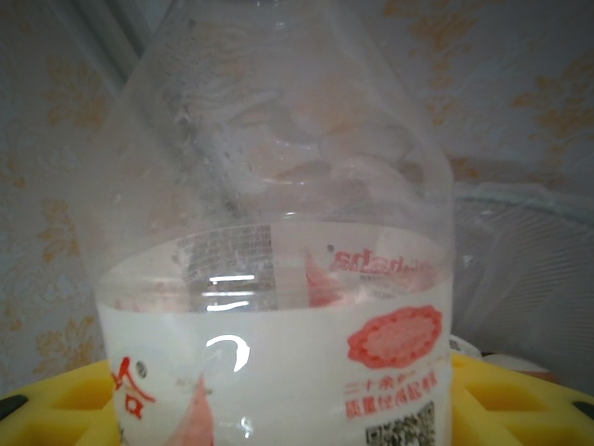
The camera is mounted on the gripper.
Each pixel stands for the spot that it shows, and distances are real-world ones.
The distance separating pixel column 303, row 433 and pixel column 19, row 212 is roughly 25.6 centimetres.
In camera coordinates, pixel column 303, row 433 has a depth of 4.8 centimetres.
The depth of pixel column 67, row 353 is 27.1 centimetres.
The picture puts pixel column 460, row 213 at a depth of 19.7 centimetres.
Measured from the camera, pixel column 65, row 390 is 6.5 centimetres away.
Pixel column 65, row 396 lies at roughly 6.4 centimetres from the camera.
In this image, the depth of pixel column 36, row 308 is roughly 24.8 centimetres.
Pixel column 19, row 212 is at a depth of 23.1 centimetres.
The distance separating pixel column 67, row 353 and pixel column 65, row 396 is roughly 25.2 centimetres.
